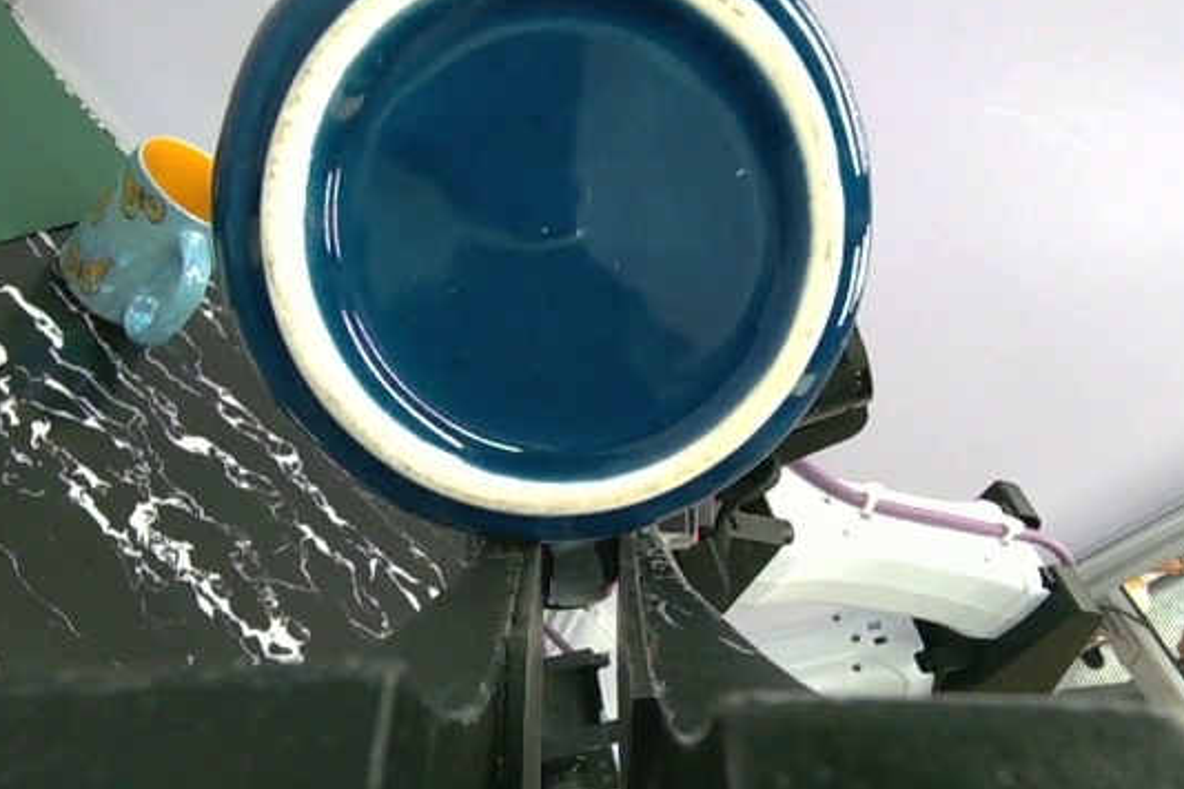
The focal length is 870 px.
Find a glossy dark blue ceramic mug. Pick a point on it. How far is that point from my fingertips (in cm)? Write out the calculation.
Where the fingertips would meet: pixel (586, 537), depth ≈ 14.9 cm
Glossy dark blue ceramic mug: pixel (542, 182), depth ≈ 10.9 cm
Forward = object depth − fingertip depth = 10.9 − 14.9 = -4.0 cm
Right of the fingertips ≈ -0.5 cm
Down from the fingertips ≈ -5.0 cm
Total distance = √(forward² + right² + down²) = √((-4.0)² + (-0.5)² + (-5.0)²) = 6.4 cm
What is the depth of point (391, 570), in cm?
68.2
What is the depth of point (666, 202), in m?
0.111
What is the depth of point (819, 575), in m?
0.408
